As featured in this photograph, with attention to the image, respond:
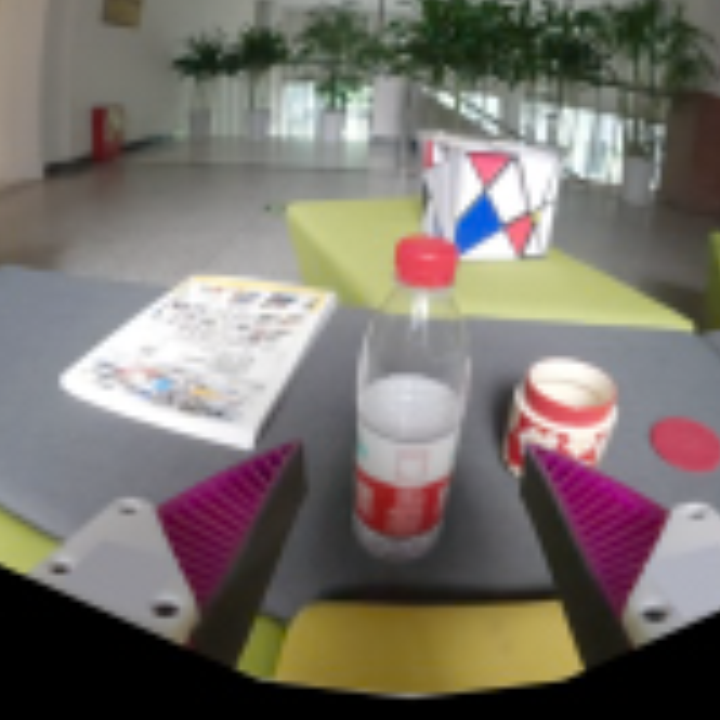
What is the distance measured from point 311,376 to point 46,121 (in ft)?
15.214

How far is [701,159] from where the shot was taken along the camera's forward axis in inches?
126.83

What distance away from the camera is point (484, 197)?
2.589 ft

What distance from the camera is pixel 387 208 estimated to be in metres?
1.219

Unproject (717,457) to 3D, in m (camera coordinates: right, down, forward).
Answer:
(0.362, 0.123, 0.382)

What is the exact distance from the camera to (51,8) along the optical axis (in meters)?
2.689

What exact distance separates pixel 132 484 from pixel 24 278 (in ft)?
1.929

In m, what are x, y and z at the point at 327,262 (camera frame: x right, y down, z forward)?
(-0.066, -0.189, 0.918)

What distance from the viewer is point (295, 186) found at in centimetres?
334.8

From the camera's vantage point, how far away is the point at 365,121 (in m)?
5.381

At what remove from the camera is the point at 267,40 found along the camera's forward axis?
4784 mm

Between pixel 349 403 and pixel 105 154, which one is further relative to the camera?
pixel 105 154

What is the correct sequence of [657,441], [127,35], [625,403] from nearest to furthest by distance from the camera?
[657,441] → [625,403] → [127,35]

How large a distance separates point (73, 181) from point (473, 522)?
170.80 inches

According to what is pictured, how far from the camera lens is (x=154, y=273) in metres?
1.781

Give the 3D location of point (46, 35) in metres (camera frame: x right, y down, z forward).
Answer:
(-3.096, -2.727, 2.817)

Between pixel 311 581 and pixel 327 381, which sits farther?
pixel 327 381

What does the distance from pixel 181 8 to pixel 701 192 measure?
6.504 m

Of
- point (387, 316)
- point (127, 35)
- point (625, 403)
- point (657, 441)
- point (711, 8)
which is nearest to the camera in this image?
point (387, 316)

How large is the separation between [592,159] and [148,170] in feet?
14.856

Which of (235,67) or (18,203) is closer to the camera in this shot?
(18,203)

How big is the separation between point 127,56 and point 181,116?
1.540 metres

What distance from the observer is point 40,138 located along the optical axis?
3318 millimetres
